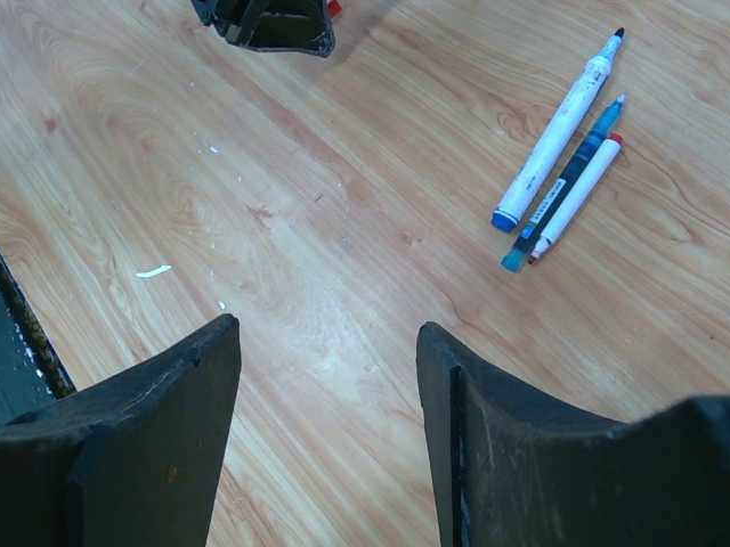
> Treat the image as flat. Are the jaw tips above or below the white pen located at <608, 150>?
below
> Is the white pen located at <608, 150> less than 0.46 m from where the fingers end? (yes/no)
yes
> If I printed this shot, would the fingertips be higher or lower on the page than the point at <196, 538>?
higher
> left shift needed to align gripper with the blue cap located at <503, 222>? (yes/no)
no
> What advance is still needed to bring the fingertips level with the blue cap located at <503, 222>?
approximately 0.12 m
